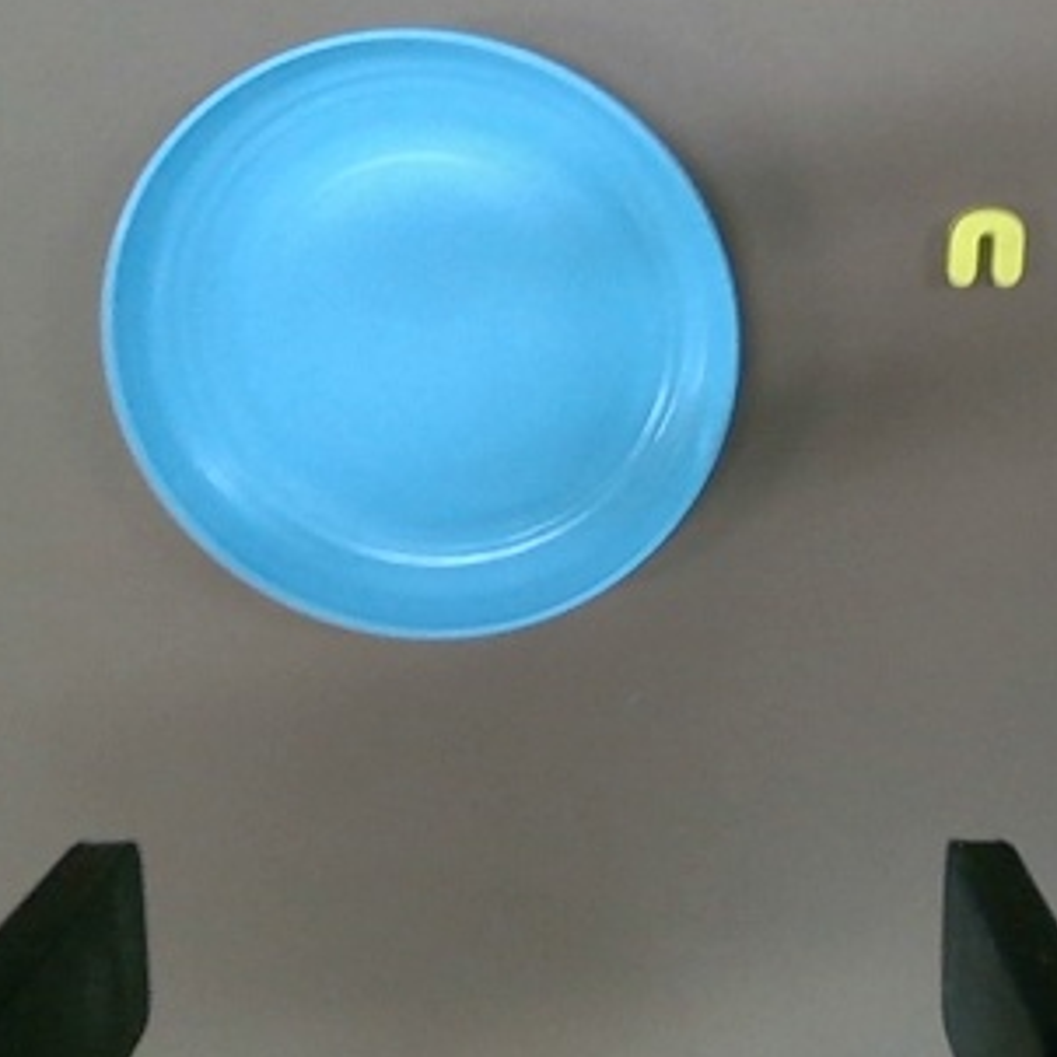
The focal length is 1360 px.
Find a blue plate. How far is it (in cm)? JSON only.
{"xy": [425, 309], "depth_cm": 43.8}
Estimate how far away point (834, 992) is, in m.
0.52
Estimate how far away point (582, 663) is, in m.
0.48
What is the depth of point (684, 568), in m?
0.47
